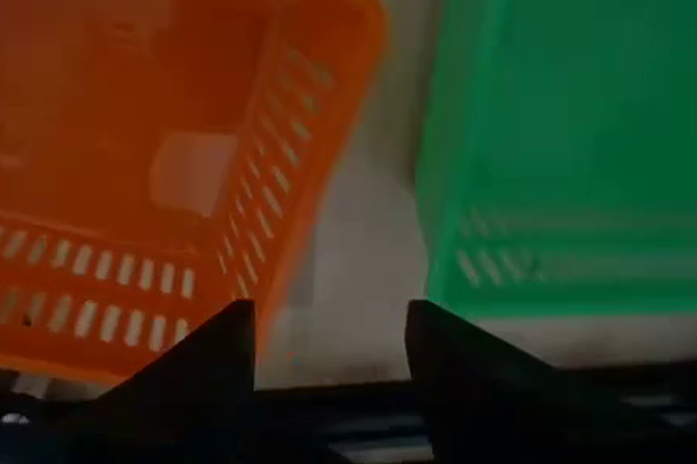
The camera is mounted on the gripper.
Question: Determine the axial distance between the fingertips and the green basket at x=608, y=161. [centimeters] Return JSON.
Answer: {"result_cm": 11.2}

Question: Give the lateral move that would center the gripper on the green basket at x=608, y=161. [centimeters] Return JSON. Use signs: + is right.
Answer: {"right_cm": 12.0}

